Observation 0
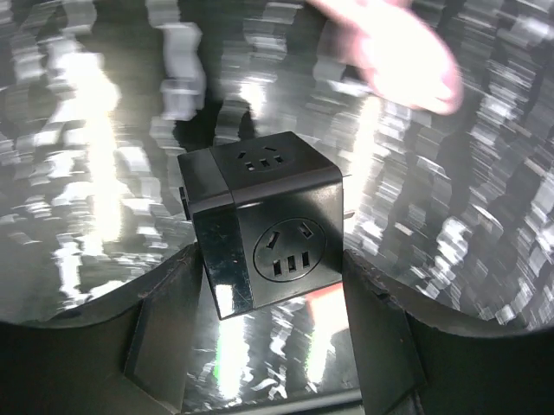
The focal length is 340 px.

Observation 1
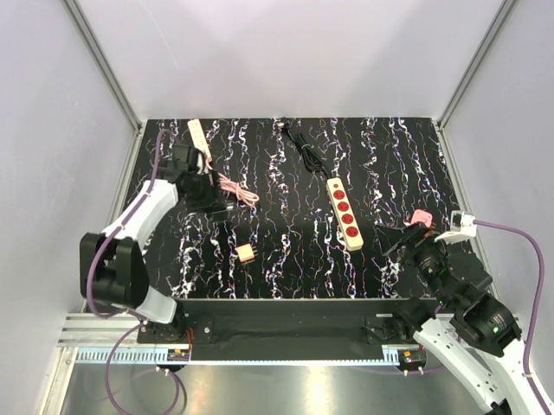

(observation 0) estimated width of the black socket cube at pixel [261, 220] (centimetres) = 6
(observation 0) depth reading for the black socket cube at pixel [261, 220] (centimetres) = 12
